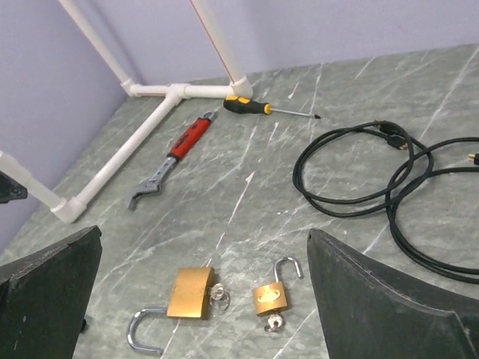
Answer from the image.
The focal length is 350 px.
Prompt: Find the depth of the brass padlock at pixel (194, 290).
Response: 17.1 inches

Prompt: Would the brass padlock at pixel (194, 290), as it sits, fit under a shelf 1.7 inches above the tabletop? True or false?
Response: true

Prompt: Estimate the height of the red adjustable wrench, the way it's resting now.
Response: 0.6 inches

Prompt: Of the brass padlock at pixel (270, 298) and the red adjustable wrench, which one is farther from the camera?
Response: the red adjustable wrench

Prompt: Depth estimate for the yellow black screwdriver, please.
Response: 25.7 inches

